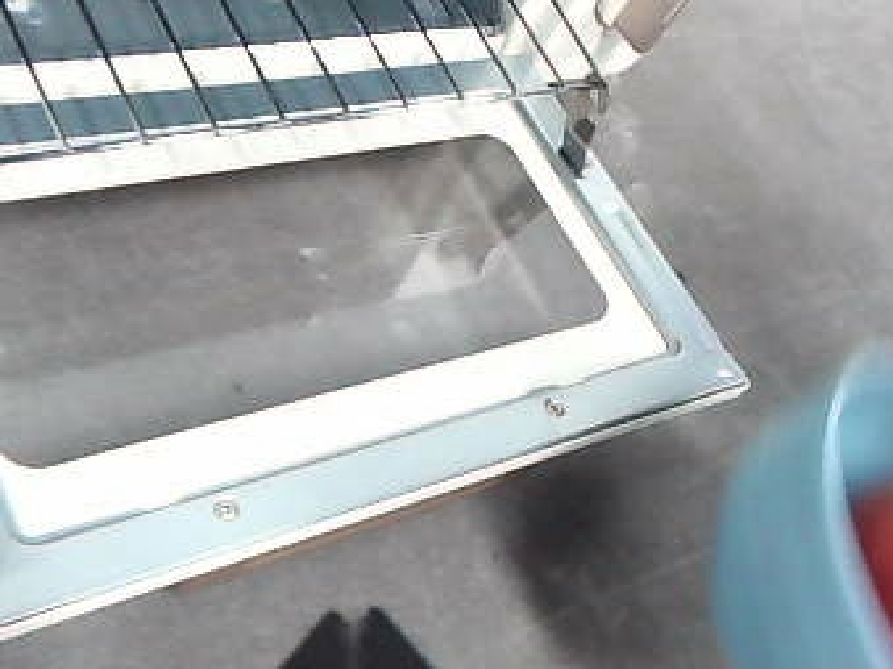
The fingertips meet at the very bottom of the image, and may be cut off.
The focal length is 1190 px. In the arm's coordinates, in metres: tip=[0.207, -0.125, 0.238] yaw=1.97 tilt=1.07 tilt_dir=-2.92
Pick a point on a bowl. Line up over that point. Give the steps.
Bowl: at (815, 615)
Going straight down, the gripper lands: below the picture
Gap right in the picture ≈ 0.159 m
Gap up in the picture ≈ 0.085 m
Picture right, in the arm's axes = (cos(yaw), sin(yaw)) = (cos(1.97), sin(1.97)) = (-0.389, 0.921)
Picture up, in the arm's axes = (-sin(yaw), cos(yaw)) = (-0.921, -0.389)
Move = gap right × picture right + gap up × picture up = 0.159 × (-0.389, 0.921) + 0.085 × (-0.921, -0.389) = (-0.140, 0.113) m
Target = tip + move = (0.207, -0.125) + (-0.140, 0.113) = (0.067, -0.012) m
Length of the move = √((-0.140)² + 0.113²) = 0.180 m
Lined up already (within 0.02 m)? 0.180 ≥ 0.02, so no
